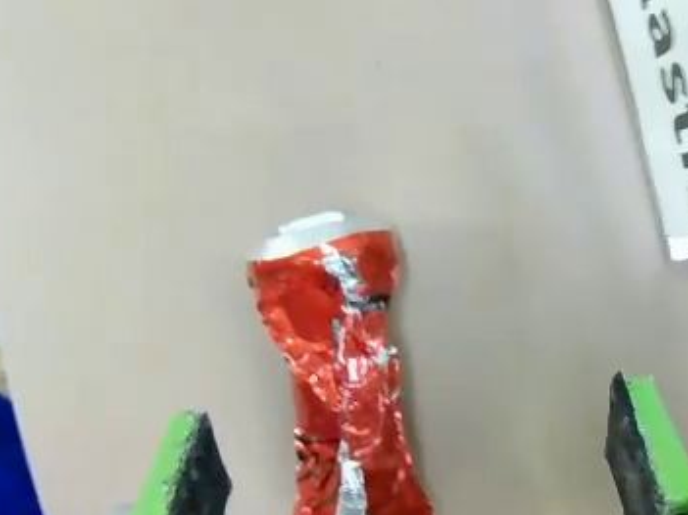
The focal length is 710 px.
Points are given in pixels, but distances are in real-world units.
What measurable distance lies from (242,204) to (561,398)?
145 millimetres

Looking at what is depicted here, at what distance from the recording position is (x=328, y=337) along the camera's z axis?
234mm

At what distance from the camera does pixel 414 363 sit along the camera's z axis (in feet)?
0.874

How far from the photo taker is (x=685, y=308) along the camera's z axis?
0.237 meters

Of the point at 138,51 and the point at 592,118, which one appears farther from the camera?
the point at 138,51

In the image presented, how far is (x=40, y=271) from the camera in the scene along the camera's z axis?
0.314 metres

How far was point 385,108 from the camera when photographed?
265mm

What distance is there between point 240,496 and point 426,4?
8.42 inches

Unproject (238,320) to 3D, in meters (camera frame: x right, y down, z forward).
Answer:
(-0.043, 0.025, 0.285)

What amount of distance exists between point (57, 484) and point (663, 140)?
305 mm

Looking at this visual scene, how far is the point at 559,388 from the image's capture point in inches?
9.92

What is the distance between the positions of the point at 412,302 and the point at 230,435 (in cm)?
9.6

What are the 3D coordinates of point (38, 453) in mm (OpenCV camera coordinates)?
(-151, 97, 321)

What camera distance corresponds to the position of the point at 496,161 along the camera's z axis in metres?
0.255

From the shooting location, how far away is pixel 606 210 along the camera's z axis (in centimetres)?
24.5

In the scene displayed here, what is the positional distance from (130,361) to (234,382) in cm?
5.1

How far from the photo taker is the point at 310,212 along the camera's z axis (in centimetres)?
27.5

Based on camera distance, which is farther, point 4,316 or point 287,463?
point 4,316

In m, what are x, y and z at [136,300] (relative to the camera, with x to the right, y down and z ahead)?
(-0.090, 0.019, 0.298)

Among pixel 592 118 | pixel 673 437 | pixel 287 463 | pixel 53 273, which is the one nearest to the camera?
pixel 673 437

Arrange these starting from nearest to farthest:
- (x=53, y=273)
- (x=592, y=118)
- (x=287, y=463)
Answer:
(x=592, y=118) < (x=287, y=463) < (x=53, y=273)

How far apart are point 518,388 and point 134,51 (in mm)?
213

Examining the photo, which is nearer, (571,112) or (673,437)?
(673,437)
